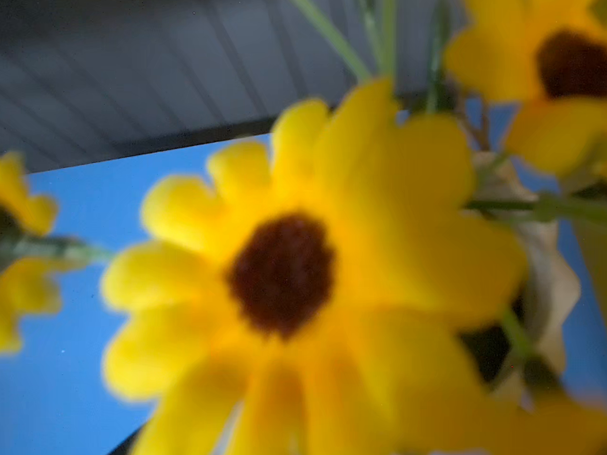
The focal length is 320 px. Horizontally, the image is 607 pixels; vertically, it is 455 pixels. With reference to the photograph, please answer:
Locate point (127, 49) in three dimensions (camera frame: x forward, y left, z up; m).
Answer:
(0.367, 0.181, 0.173)

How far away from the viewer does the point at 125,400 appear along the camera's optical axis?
0.178 m

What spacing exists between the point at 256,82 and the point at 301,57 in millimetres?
62

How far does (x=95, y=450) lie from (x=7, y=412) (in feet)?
0.216

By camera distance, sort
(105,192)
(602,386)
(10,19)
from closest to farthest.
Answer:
(602,386), (105,192), (10,19)

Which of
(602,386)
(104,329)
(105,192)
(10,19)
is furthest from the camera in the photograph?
(10,19)

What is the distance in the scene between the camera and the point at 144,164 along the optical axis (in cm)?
25.2

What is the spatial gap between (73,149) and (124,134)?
4.03 inches

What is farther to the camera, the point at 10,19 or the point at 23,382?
the point at 10,19

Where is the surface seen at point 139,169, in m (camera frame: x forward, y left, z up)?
(0.252, 0.117, 0.039)

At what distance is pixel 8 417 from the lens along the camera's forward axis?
19.6 centimetres

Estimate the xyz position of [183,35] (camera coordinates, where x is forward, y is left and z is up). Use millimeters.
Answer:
(349, 118, 180)

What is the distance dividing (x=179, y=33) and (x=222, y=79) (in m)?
0.057

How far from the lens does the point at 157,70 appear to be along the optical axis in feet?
1.267

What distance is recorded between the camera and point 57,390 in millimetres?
193

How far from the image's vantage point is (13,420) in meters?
0.194

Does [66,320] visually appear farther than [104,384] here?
Yes

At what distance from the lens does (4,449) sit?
0.617ft

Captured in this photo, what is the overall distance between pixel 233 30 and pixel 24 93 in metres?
0.282

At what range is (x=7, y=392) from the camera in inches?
8.02

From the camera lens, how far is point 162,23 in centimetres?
34.1

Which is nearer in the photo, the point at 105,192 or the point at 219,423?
the point at 219,423

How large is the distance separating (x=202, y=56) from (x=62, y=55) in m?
0.147
